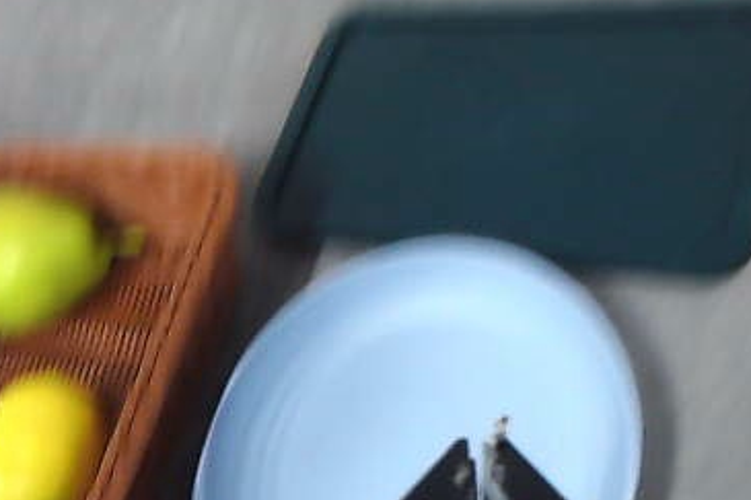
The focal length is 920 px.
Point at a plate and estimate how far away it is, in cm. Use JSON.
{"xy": [439, 336], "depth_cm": 43.5}
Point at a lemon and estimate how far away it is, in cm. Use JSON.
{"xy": [33, 459], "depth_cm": 41.8}
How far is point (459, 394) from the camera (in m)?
0.420
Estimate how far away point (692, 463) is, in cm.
36.9
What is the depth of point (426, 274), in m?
0.431
